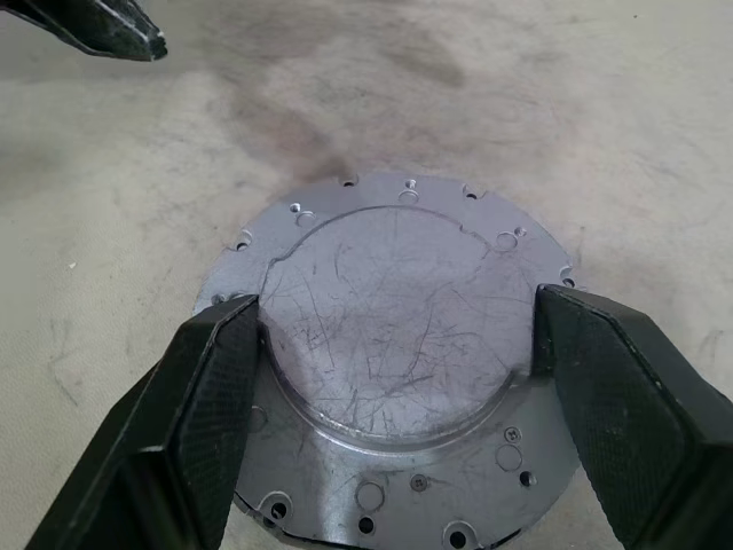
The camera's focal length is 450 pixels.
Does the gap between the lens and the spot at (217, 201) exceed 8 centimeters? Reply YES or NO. YES
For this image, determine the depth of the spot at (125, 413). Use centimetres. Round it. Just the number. 6
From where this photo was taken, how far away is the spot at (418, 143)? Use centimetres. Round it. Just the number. 16
